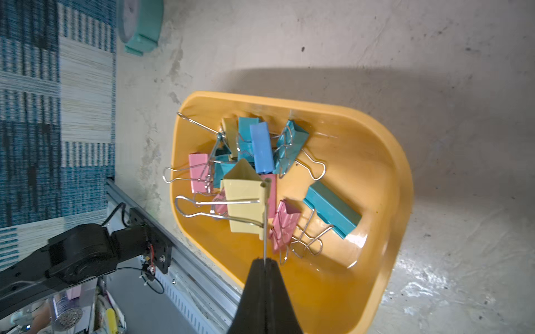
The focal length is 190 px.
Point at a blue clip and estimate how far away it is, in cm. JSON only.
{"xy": [260, 139], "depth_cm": 20.0}
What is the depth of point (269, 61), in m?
0.226
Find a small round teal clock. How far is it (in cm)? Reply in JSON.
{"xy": [140, 14], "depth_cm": 34.2}
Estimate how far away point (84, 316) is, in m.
0.649
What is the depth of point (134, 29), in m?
0.357
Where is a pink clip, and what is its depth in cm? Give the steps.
Pixel: (288, 215)
Opposite edges: (275, 253), (291, 205)
Size in the image = √((291 - 275)² + (253 - 205)²) = 51 px
Actual size ≈ 5.3 cm
Distance = focal length × actual size / size in the image = 190 × 5.3 / 51 = 19.7 cm
